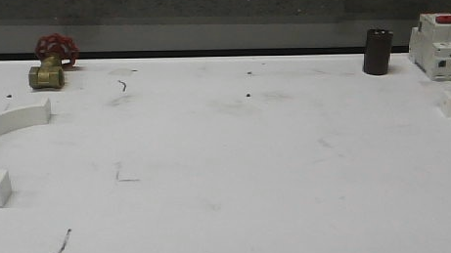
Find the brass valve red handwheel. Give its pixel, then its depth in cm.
(56, 51), 60.0 cm
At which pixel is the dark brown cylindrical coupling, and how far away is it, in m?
(377, 42), 0.576 m
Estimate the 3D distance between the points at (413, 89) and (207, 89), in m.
0.240
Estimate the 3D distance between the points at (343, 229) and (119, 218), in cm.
16.5
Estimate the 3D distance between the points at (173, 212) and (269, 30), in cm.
35.6
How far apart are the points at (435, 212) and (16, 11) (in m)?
0.541
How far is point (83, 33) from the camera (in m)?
0.652
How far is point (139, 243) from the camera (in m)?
0.335
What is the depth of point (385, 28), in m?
0.659
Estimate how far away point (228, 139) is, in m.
0.464
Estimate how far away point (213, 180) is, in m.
0.405
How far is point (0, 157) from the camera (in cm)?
43.8
